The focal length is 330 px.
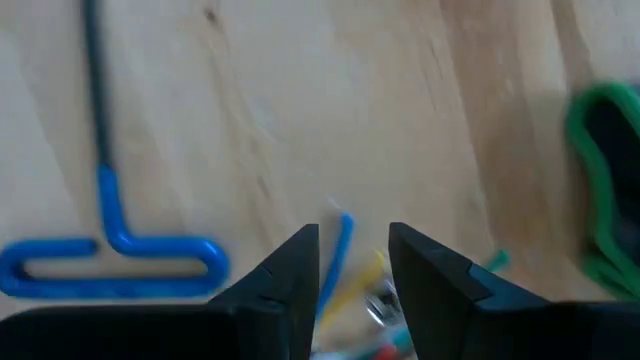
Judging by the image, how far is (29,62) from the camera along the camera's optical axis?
0.139m

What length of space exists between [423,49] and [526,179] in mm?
71

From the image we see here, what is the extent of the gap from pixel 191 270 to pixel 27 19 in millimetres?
128

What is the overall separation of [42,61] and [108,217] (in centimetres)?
7.3

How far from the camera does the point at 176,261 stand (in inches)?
5.81

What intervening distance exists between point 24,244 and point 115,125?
6.9 cm

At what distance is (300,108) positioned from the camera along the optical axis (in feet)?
0.454

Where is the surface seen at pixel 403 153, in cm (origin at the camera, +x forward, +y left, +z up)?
(14.0, -3.3, 1.2)

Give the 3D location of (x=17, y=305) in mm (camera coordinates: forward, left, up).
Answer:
(153, 147, -58)

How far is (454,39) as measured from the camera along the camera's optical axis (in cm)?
13.3

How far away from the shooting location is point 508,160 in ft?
0.455

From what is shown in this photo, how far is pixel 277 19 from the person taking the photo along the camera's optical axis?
5.29 inches

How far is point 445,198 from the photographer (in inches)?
5.56

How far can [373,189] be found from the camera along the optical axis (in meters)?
0.142

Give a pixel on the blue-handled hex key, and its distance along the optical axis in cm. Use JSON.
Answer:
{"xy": [112, 215], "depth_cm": 14.3}
